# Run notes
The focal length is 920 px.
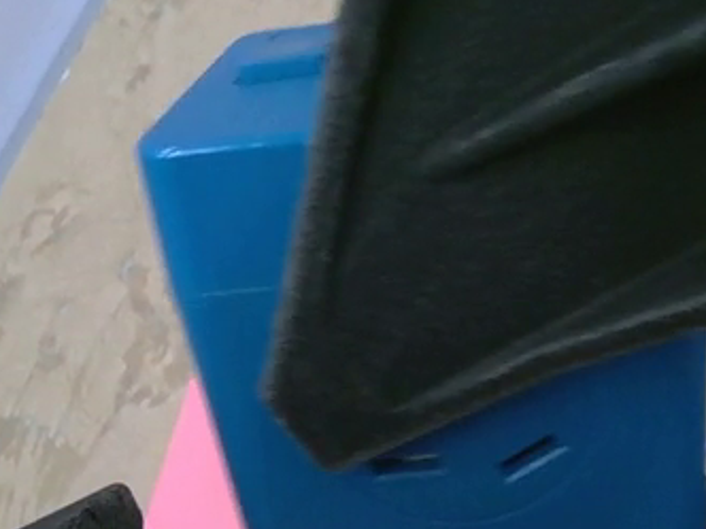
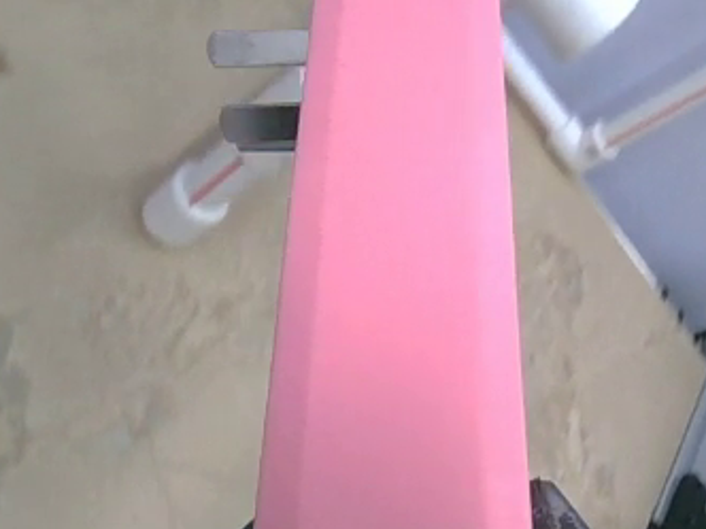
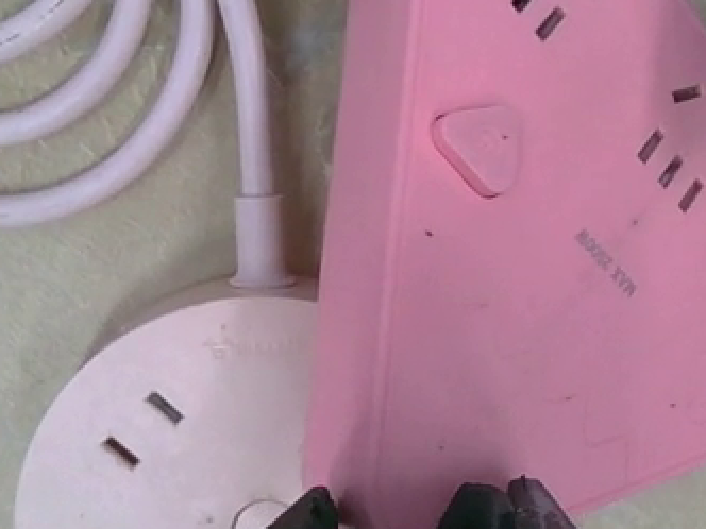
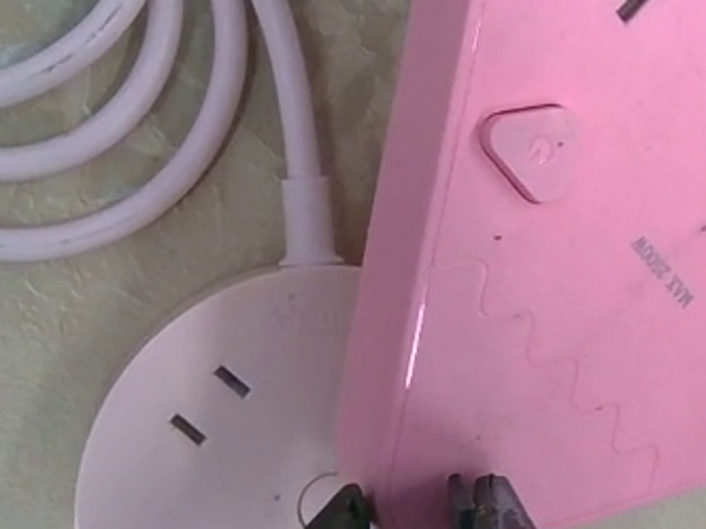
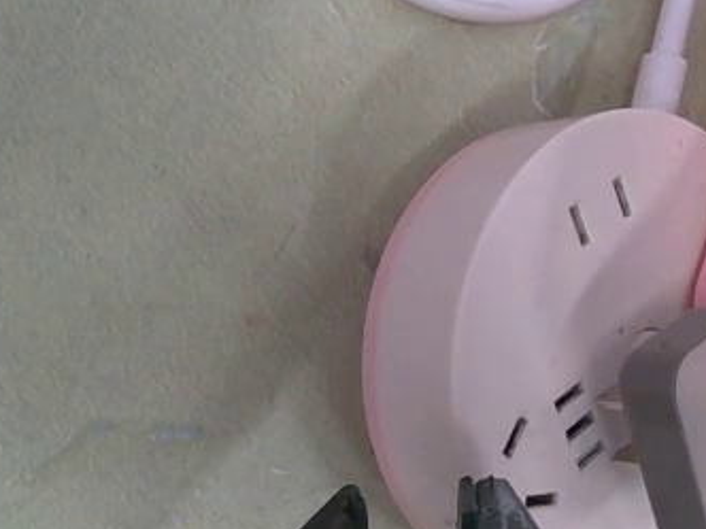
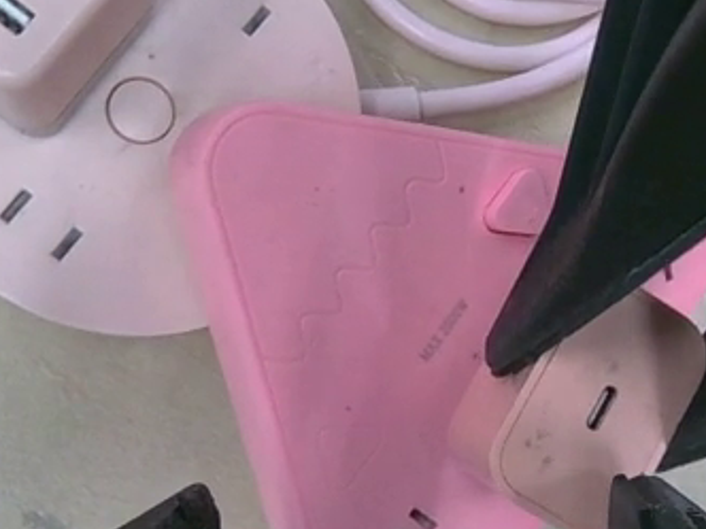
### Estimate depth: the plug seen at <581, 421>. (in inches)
5.8 inches

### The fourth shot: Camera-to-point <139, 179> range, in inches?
8.2 inches

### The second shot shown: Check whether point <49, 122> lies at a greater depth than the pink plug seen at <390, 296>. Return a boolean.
true

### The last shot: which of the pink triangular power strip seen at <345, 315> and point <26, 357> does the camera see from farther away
point <26, 357>

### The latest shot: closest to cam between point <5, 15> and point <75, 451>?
point <5, 15>

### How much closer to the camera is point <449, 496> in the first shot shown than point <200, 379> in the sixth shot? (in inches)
5.3 inches

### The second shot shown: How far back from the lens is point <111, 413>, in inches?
19.3 inches

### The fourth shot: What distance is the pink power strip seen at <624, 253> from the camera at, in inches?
5.7 inches

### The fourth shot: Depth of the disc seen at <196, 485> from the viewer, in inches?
8.3 inches

